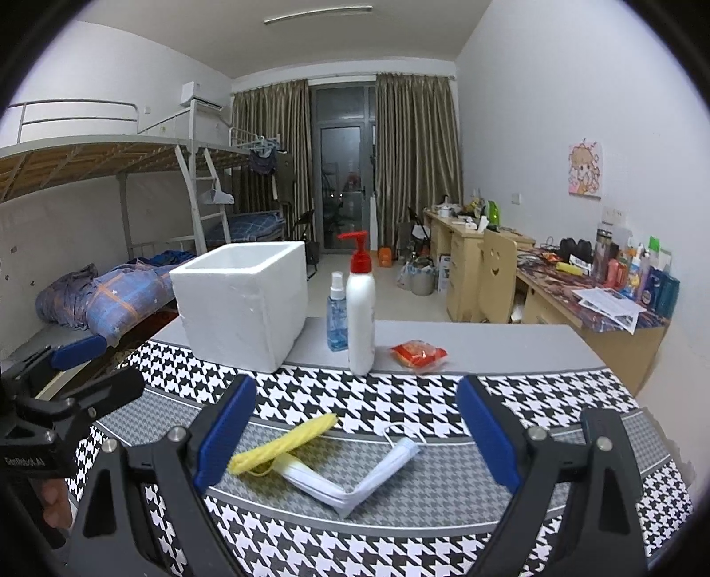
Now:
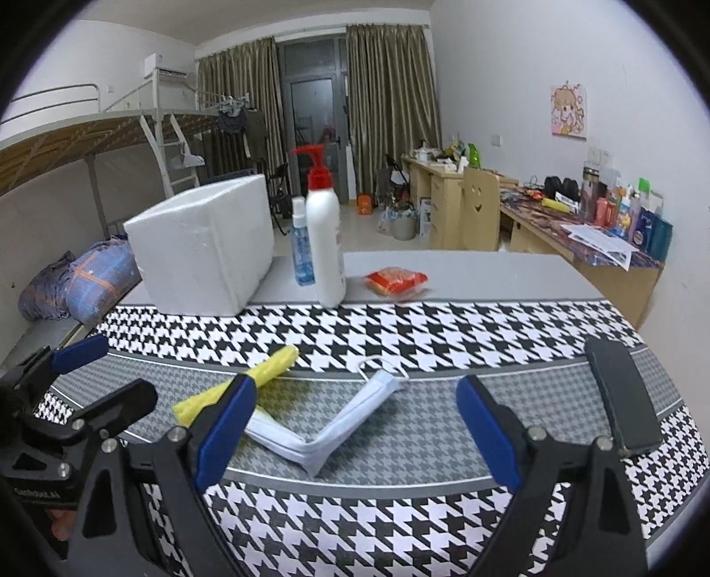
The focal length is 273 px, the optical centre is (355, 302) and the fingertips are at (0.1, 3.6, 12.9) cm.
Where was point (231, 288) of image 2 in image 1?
[271, 349]
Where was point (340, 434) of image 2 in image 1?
[372, 487]
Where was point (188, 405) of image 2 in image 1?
[246, 458]
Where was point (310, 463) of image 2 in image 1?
[346, 507]
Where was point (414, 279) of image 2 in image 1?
[435, 355]
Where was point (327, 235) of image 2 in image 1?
[364, 315]
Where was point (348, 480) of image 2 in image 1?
[372, 522]
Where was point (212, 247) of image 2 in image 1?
[259, 312]
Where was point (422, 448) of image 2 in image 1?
[433, 499]
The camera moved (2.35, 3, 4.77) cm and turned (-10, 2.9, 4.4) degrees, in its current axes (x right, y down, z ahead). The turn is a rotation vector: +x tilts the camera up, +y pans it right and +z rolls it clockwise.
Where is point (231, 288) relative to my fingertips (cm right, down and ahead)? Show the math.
Match in image 1: (271, 349)
Lens distortion: too large to triangulate
Depth ≈ 32.1 cm
Right of the camera ≈ -15.8 cm
Down from the camera ≈ -1.8 cm
Offset = (right, down, depth) - fingertips = (-15.8, -1.8, 32.1) - (0.1, 3.6, 12.9) = (-15.9, -5.4, 19.2) cm
Would the fingertips close on that exact spot? no
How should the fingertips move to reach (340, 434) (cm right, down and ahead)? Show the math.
Match in image 1: (372, 487)
Lens distortion: too large to triangulate
Depth ≈ 15.6 cm
Right of the camera ≈ -1.0 cm
Down from the camera ≈ 8.2 cm
Offset = (right, down, depth) - fingertips = (-1.0, 8.2, 15.6) - (0.1, 3.6, 12.9) = (-1.1, 4.6, 2.7) cm
Would the fingertips close on that exact spot? no
